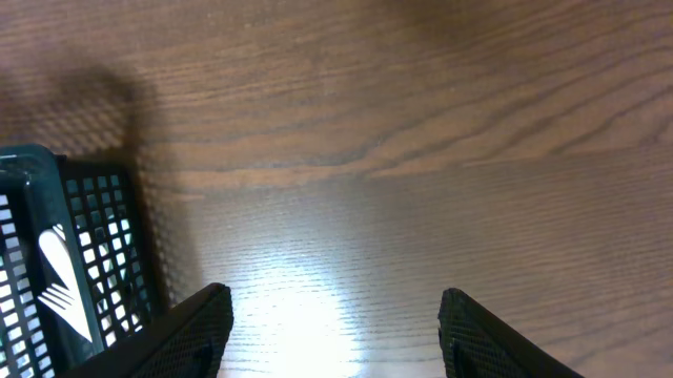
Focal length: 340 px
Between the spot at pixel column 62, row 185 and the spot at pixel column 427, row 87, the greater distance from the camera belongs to the spot at pixel column 427, row 87.
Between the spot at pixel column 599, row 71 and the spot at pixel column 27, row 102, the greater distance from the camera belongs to the spot at pixel column 27, row 102.
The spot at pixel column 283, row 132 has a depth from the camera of 28.1 cm.
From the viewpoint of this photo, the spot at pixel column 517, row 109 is 26.2 cm away.
